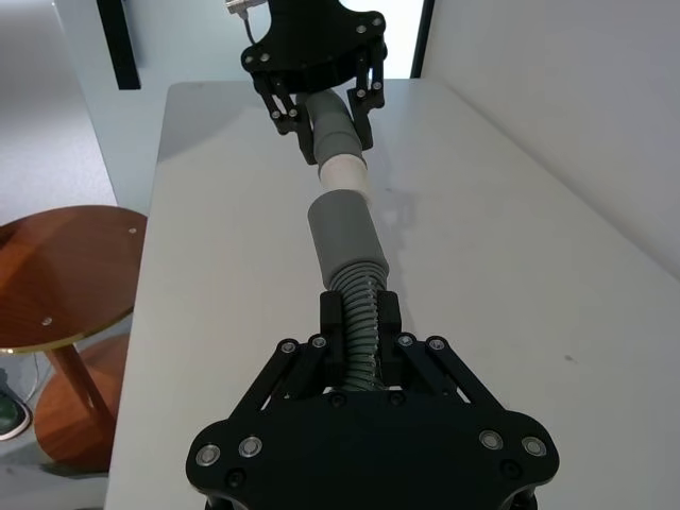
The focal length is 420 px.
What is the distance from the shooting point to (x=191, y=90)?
713 mm

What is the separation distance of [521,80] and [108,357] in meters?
1.254

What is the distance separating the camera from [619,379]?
0.325m

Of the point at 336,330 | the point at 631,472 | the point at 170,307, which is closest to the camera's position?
the point at 336,330

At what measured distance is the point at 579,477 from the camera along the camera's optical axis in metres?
0.260

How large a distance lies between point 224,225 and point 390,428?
36.4cm

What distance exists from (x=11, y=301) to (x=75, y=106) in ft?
6.540

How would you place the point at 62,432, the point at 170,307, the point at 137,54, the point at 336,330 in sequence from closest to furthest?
the point at 336,330 → the point at 170,307 → the point at 137,54 → the point at 62,432

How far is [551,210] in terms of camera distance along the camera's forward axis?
509 millimetres

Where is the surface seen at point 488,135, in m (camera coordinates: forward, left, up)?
(0.664, -0.233, 0.190)

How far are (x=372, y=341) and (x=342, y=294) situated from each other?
0.082 ft

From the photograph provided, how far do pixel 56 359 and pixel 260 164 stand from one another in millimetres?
593

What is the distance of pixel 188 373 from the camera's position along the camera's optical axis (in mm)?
304

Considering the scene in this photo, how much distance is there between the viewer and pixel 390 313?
6.46 inches

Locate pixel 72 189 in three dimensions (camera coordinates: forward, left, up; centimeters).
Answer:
(191.2, 124.5, 30.1)

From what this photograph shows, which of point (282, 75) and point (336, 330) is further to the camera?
point (282, 75)

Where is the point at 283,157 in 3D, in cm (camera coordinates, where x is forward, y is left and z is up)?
(56.0, 7.9, 13.0)

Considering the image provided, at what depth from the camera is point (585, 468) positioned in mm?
266

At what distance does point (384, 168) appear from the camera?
0.562 meters

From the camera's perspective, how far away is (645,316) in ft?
1.258

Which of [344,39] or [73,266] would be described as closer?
[344,39]

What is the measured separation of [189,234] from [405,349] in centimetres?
33.2
